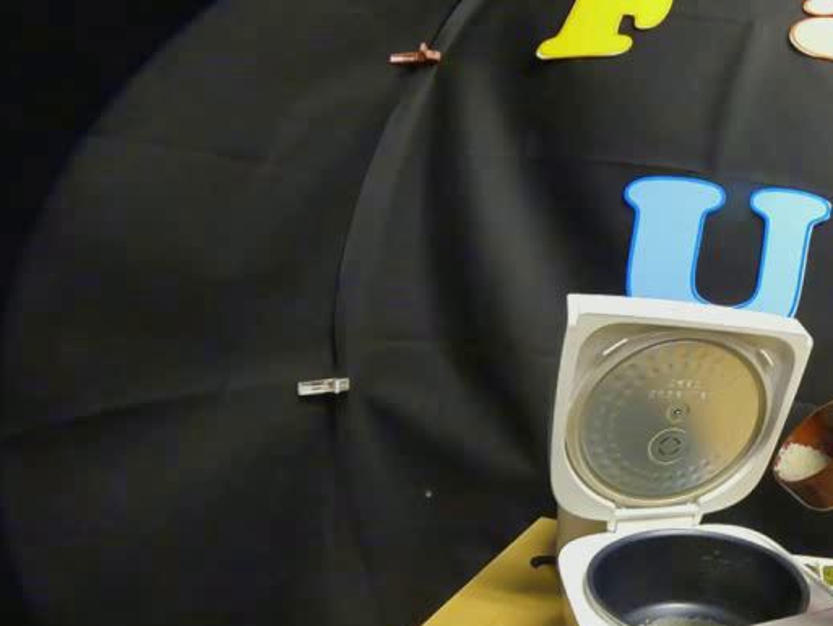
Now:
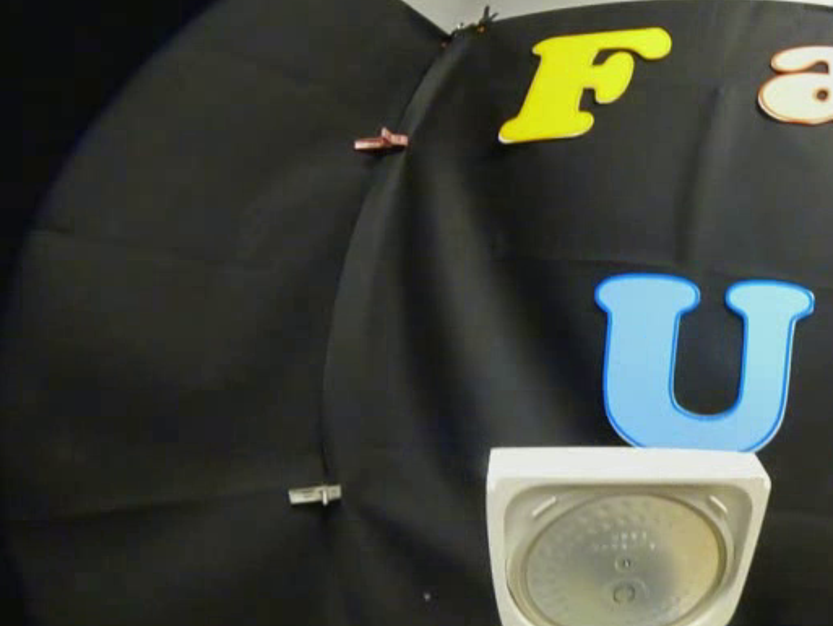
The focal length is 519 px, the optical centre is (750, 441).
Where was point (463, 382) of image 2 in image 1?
[485, 274]
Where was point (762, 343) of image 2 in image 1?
[781, 243]
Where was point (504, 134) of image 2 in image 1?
[542, 51]
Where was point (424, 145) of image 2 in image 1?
[458, 60]
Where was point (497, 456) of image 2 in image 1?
[574, 299]
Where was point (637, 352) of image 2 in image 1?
[662, 244]
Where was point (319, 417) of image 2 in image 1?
[333, 309]
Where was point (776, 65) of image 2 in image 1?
[808, 9]
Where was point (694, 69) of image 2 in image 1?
[730, 5]
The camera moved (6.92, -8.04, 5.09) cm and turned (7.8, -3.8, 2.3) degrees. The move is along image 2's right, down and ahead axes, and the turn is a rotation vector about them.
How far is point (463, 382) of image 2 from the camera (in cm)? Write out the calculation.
Same point in image 1: (485, 274)
Lens distortion: too large to triangulate
Depth by eye ≈ 72.8 cm
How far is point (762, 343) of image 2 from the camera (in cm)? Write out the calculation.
Same point in image 1: (781, 243)
Lens distortion: too large to triangulate
Depth by eye ≈ 72.7 cm
